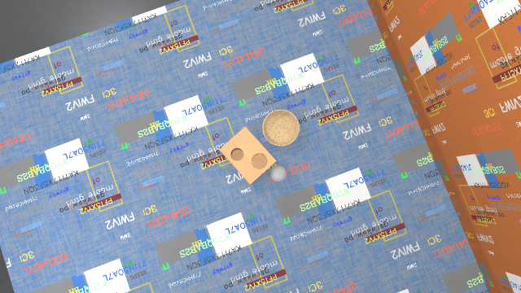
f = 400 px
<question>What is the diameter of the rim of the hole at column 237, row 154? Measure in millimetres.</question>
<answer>33</answer>
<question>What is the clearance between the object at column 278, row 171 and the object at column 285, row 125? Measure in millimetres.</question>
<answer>52</answer>
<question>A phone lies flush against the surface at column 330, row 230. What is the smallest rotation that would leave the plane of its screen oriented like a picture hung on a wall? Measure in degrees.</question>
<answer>90</answer>
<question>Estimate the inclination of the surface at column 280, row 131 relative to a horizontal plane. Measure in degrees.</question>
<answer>0</answer>
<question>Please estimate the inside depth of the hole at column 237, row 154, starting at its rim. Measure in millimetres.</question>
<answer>42</answer>
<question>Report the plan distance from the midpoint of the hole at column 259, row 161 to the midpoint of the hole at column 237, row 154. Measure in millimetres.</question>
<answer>59</answer>
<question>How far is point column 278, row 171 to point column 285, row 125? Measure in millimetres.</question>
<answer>134</answer>
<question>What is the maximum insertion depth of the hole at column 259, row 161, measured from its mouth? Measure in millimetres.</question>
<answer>21</answer>
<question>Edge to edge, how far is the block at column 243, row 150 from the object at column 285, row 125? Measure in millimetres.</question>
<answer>23</answer>
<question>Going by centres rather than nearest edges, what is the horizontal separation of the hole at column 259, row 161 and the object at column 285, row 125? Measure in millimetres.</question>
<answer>111</answer>
